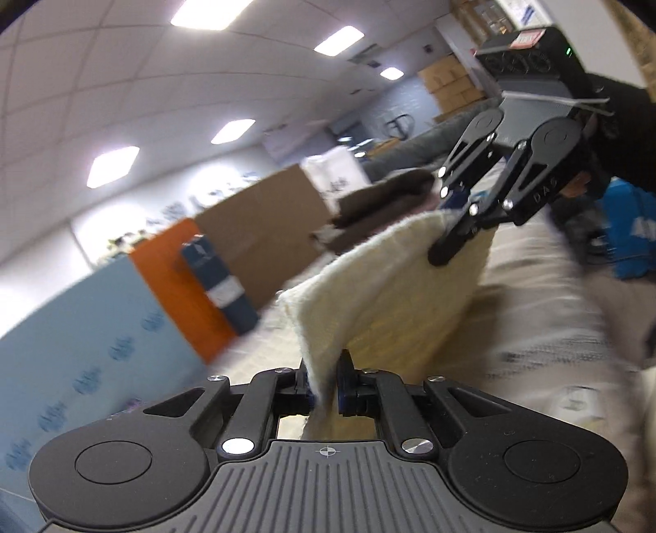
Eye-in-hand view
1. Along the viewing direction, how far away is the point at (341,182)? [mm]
1020 millimetres
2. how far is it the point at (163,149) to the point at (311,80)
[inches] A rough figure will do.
98 inches
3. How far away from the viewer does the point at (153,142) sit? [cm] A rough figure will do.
308 centimetres
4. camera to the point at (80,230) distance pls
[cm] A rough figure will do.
305 centimetres
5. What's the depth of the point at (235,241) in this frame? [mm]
716 millimetres
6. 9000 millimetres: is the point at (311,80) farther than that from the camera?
No
